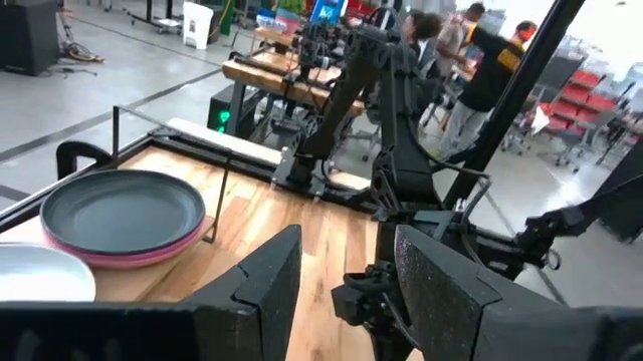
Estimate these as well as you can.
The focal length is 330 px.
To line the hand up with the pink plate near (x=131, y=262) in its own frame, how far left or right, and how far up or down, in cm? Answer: Shift 24.6 cm to the left and 17.0 cm down.
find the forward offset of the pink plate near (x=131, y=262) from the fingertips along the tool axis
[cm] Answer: Close to 24.0 cm.
